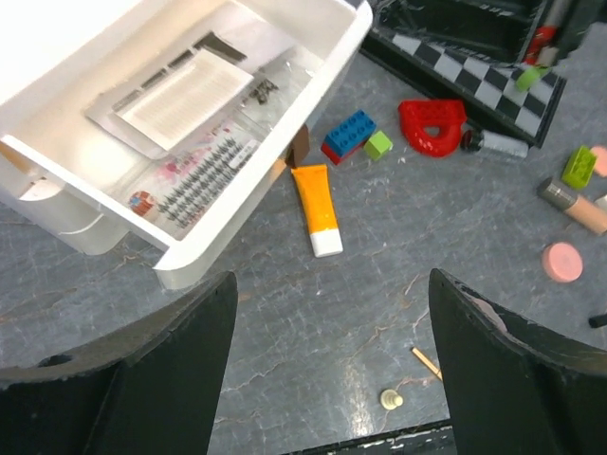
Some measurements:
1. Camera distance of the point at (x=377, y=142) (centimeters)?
53.0 cm.
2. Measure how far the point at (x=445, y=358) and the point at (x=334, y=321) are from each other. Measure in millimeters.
354 mm.
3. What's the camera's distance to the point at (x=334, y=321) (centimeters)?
47.0 cm.
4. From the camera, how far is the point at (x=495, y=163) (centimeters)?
58.5 cm.
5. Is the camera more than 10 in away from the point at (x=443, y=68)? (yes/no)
Yes.
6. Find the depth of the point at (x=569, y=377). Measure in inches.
2.2 in.
